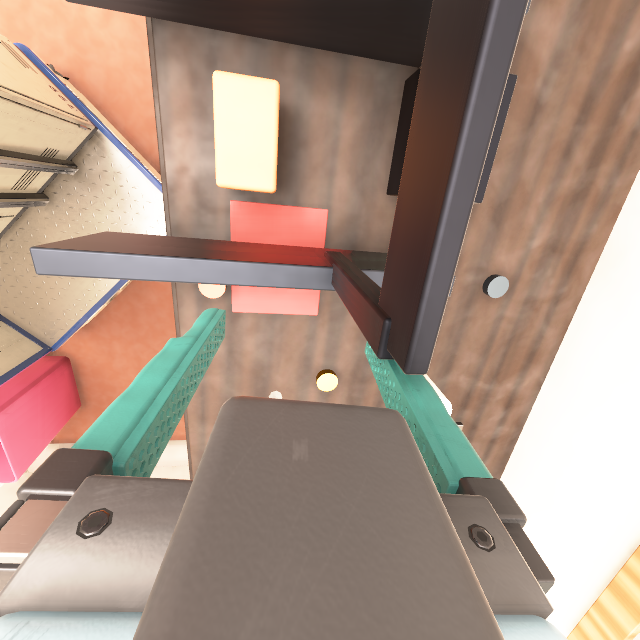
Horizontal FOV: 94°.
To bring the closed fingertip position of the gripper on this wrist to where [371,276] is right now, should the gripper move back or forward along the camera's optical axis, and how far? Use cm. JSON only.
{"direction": "forward", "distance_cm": 7.3}

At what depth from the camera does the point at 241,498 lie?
0.033 metres

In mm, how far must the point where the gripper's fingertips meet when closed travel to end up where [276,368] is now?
221

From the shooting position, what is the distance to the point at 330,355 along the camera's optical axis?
380 mm

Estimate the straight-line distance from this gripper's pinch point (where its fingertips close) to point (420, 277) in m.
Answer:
0.085

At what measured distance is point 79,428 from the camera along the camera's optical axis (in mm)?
1449

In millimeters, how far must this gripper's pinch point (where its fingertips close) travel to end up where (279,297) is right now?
176

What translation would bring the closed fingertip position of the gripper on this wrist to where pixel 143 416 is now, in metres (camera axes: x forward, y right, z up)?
(-0.085, -0.037, -0.021)

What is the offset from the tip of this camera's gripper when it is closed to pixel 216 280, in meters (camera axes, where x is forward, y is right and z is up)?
(0.057, -0.067, 0.037)

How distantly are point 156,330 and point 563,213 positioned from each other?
1.411m

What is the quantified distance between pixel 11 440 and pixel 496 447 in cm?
146.4

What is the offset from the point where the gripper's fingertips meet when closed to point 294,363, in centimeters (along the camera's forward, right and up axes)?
(21.0, -2.0, -4.9)

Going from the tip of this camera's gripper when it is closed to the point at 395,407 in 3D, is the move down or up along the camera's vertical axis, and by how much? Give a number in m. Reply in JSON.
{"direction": "down", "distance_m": 0.028}

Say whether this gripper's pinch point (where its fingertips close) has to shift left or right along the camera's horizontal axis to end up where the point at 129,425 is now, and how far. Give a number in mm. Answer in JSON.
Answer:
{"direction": "left", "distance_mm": 38}

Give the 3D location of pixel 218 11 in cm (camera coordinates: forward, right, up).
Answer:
(21.8, -7.5, 22.9)

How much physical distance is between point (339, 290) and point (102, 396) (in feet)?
5.354

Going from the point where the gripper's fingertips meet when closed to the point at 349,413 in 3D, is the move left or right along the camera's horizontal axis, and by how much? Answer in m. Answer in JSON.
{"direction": "right", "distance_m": 0.017}

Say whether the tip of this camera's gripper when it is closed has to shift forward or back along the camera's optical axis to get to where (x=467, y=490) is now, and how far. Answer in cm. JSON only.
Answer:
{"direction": "back", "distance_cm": 9.3}

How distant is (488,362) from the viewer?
0.420 m

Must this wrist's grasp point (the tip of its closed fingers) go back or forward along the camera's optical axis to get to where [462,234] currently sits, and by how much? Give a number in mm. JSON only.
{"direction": "back", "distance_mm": 76}
